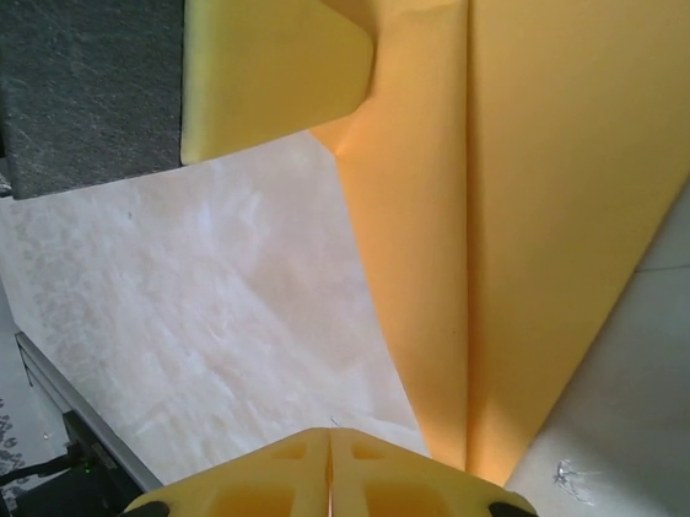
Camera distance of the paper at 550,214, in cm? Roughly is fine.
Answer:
About 8cm.
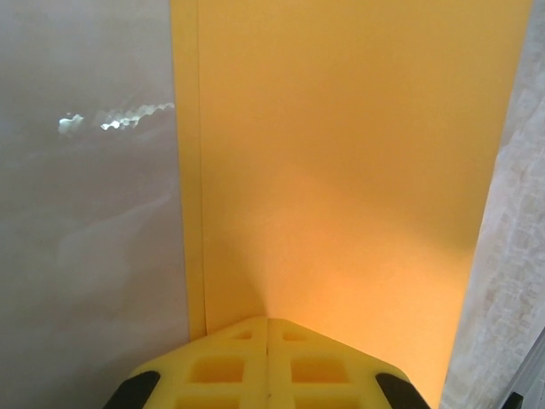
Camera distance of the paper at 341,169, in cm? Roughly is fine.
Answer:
About 10cm.
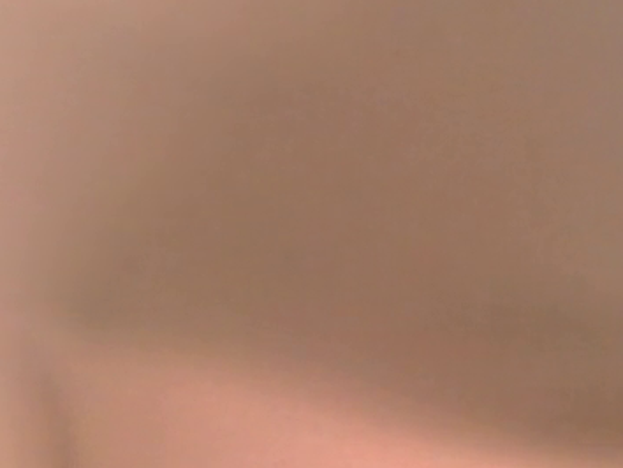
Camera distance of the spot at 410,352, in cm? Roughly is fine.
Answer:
About 9cm.
